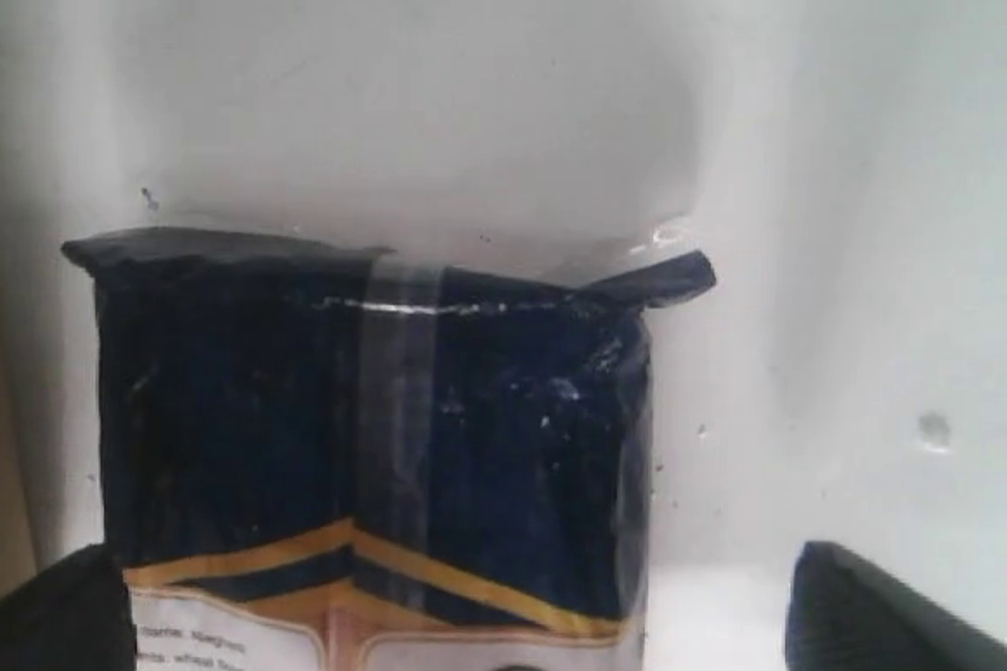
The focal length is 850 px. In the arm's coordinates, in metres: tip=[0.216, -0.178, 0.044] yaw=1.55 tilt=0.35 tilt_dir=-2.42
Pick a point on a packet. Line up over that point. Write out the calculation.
Packet: pixel (375, 436)
Going straight down, the gripper lands at: (461, 605)
Error right in the picture: about -0.010 m
Error up in the picture: about 0.025 m
Picture right, in the arm's axes = (cos(yaw), sin(yaw)) = (cos(1.55), sin(1.55)) = (0.021, 1.000)
Picture up, in the arm's axes = (-sin(yaw), cos(yaw)) = (-1.000, 0.021)
Move = error right * picture right + error up * picture up = -0.010 * (0.021, 1.000) + 0.025 * (-1.000, 0.021) = (-0.025, -0.009) m
Target = tip + move = (0.216, -0.178) + (-0.025, -0.009) = (0.191, -0.187) m
Length of the move = sqrt((-0.025)^2 + (-0.009)^2) = 0.027 m
Lined up to begin with (within 0.02 m)? 0.027 >= 0.02, so no
